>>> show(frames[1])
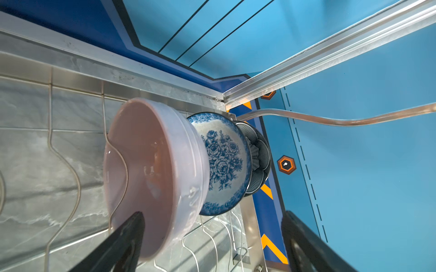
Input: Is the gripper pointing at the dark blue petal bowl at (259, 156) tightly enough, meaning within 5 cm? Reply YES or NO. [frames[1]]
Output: NO
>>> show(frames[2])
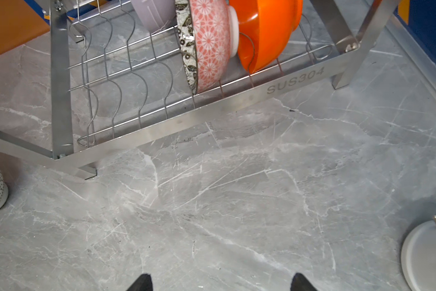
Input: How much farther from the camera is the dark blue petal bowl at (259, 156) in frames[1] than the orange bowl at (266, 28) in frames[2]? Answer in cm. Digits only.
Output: 6.8
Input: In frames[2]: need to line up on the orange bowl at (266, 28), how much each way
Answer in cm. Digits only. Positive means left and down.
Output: [-4.1, -11.6]
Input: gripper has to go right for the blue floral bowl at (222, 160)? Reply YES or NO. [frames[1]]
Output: YES
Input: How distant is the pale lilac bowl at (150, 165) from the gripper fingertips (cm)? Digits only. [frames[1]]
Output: 9.4
